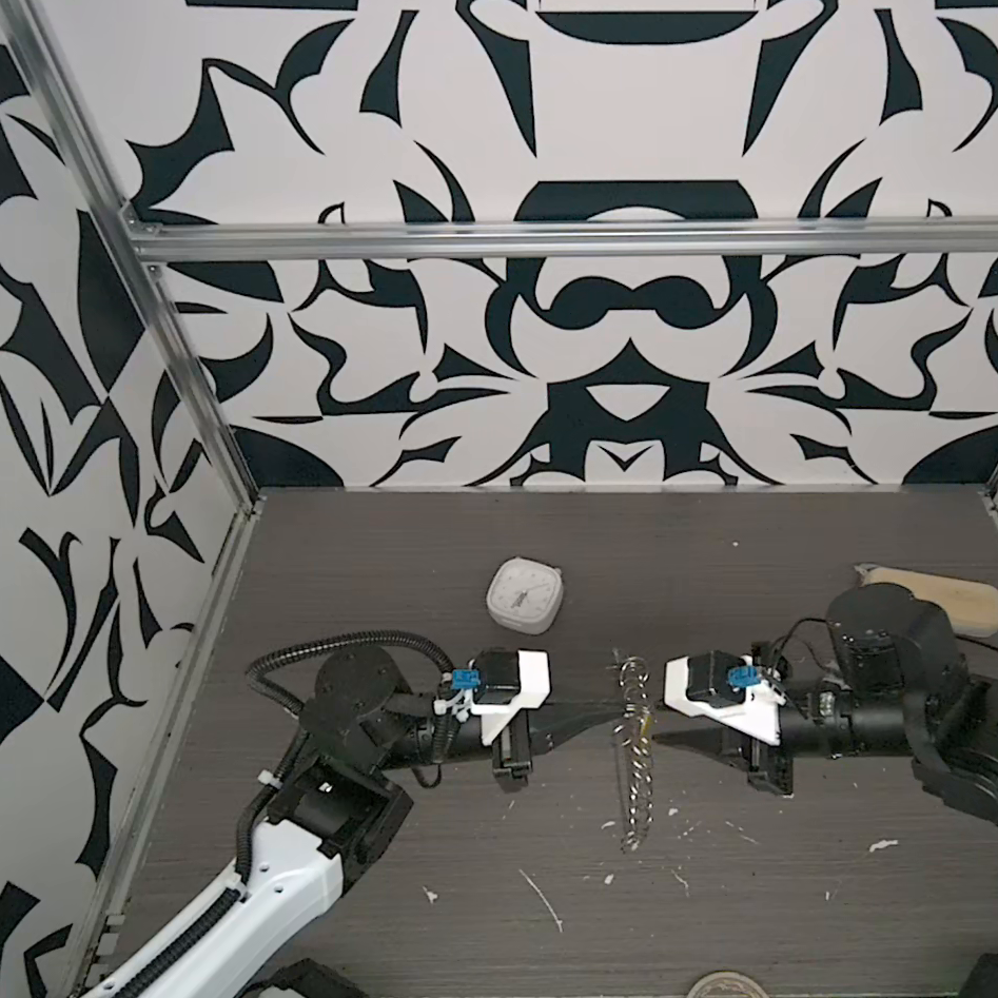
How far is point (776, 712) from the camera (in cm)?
55.4
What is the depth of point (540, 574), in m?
1.07
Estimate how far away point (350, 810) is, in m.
0.57
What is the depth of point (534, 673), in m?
0.54
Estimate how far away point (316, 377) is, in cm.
111.8
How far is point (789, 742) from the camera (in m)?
0.55
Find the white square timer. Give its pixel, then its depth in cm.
(524, 594), 106.4 cm
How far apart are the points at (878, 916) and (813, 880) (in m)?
0.07
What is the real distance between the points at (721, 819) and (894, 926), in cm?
20.5
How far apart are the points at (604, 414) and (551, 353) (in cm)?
12.5
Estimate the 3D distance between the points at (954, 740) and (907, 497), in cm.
84.6
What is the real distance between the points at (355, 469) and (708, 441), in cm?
54.8
